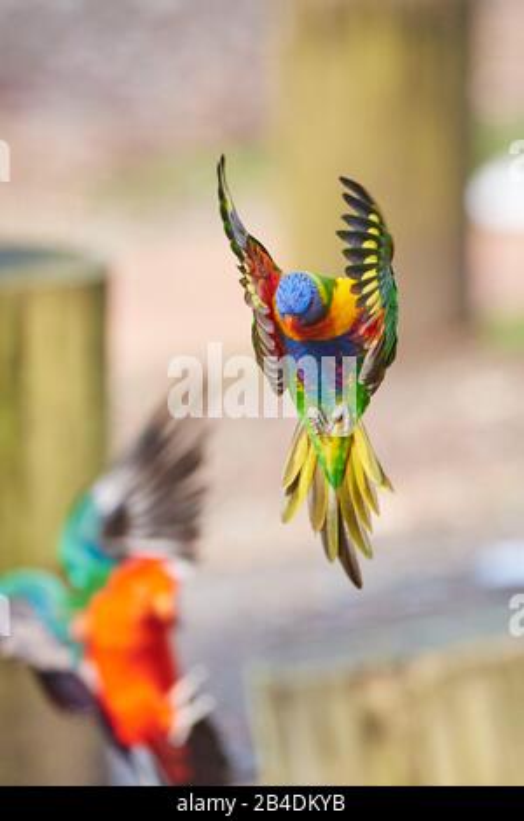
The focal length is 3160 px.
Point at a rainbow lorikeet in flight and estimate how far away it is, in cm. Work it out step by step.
Pixel: (330, 392)
Edges: (341, 179), (355, 584)
Apparent size = sqrt((355 - 341)^2 + (584 - 179)^2) = 405 px
Actual size ≈ 22.0 cm
Distance from the camera = focal length * actual size / apparent size = 3160 * 22.0 / 405 = 171.7 cm
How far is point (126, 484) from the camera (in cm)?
243.3
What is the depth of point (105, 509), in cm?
246.8
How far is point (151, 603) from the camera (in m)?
2.433
